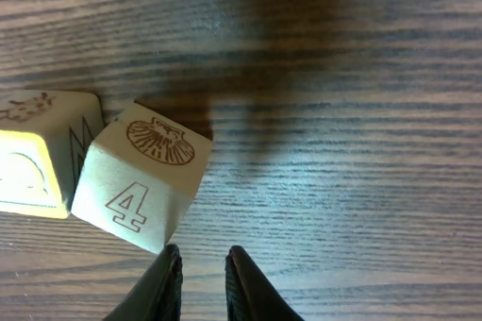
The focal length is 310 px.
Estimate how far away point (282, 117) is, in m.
0.095
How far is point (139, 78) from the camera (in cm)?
9.7
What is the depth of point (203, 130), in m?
0.103
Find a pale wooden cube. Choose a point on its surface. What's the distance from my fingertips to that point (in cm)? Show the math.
Where the fingertips would meet: at (201, 262), depth ≈ 9.5 cm
Pale wooden cube: at (146, 160), depth ≈ 8.2 cm
Forward = object depth − fingertip depth = 8.2 − 9.5 = -1.3 cm
Right of the fingertips ≈ -1.4 cm
Down from the fingertips ≈ -3.2 cm
Straight-line distance = √(forward² + right² + down²) = √((-1.3)² + (-1.4)² + (-3.2)²) = 3.7 cm
